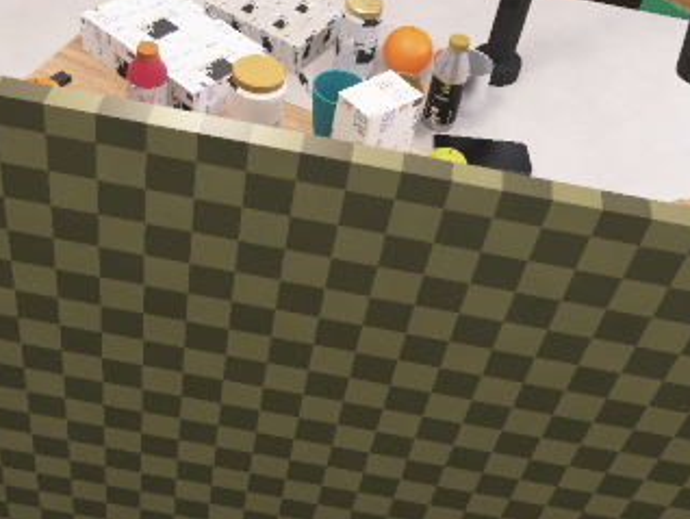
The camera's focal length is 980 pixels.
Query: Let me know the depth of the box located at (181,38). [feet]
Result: Approximately 4.7 ft
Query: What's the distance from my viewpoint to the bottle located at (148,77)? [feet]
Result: Approximately 4.3 ft
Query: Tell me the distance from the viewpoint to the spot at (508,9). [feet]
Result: Approximately 4.9 ft
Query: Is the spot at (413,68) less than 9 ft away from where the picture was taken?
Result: Yep
